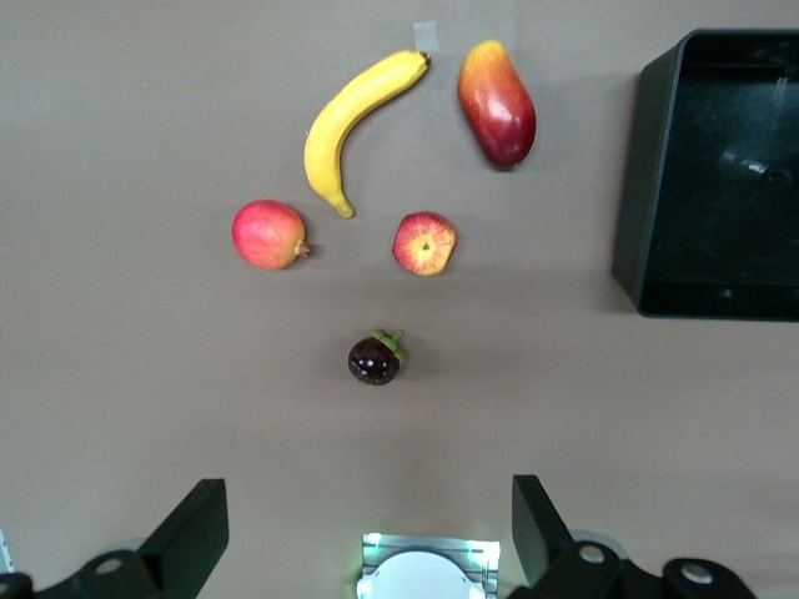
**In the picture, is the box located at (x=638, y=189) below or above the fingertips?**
In the picture, the box located at (x=638, y=189) is above the fingertips.

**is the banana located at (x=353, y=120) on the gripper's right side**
no

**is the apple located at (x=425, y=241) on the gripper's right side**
yes

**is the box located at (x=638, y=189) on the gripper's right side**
yes

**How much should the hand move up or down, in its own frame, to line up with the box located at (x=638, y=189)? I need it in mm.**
The up/down move of the end effector in its own frame that lines it up with the box located at (x=638, y=189) is 147 mm up.

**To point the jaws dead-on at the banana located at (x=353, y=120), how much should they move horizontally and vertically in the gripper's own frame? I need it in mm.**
Go 42 mm left and 224 mm up.

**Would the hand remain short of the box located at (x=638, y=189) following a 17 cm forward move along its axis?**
yes

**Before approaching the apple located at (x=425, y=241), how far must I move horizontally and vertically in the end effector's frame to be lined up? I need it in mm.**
The gripper should go 32 mm right and 98 mm up.

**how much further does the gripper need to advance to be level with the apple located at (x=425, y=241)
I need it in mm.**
Looks like 348 mm.

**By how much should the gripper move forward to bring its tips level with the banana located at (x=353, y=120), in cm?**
About 35.9 cm along the axis.

